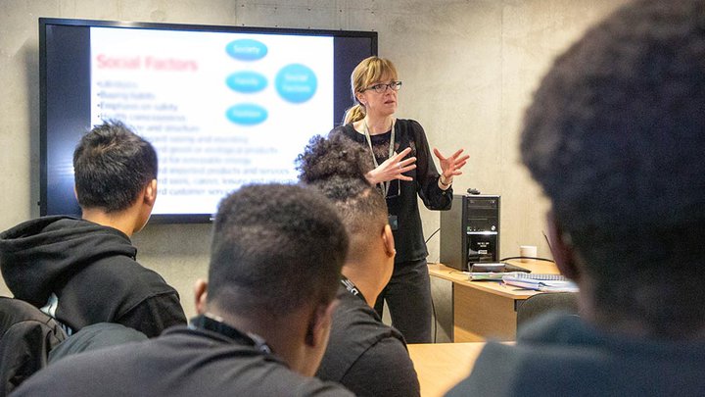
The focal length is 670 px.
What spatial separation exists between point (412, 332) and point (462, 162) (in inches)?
30.9

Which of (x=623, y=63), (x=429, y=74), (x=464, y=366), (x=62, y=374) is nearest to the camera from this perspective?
(x=623, y=63)

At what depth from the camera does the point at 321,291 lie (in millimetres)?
967

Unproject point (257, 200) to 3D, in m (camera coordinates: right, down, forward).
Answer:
(-0.14, 0.00, 0.97)

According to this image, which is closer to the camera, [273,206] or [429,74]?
[273,206]

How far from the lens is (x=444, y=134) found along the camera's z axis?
14.7 ft

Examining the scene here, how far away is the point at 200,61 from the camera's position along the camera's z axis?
3.90 meters

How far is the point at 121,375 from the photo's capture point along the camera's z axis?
2.53ft

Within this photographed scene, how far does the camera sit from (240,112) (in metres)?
3.96

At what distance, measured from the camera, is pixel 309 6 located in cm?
420

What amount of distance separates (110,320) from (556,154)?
53.7 inches

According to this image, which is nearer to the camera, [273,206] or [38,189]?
[273,206]

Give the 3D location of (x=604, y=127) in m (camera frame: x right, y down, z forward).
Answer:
(0.17, -0.05, 0.44)

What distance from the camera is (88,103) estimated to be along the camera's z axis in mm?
3787

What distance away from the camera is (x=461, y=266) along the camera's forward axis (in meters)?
3.79

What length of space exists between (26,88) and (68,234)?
2.60m

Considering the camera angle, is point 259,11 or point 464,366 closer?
point 464,366

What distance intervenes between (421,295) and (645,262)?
2.52m

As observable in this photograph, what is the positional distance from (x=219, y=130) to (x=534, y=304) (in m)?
2.34

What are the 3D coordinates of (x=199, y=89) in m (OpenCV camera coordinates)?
(-0.90, -0.64, 3.90)

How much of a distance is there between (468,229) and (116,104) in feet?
6.99

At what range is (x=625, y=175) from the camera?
442 millimetres

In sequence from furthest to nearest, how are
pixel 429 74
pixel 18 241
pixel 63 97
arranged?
pixel 429 74 → pixel 63 97 → pixel 18 241
